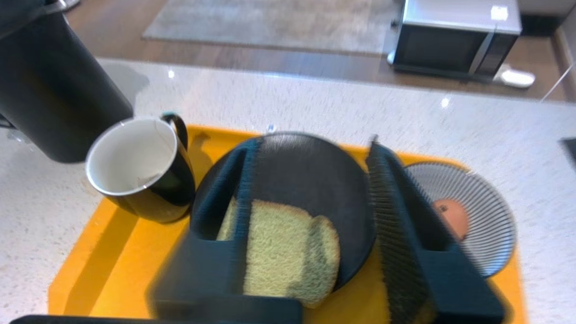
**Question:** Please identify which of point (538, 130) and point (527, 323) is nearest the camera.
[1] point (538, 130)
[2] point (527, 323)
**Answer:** [2]

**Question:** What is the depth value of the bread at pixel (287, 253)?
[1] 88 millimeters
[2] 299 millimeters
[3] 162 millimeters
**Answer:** [2]

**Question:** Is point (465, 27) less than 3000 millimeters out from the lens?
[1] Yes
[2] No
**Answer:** [1]

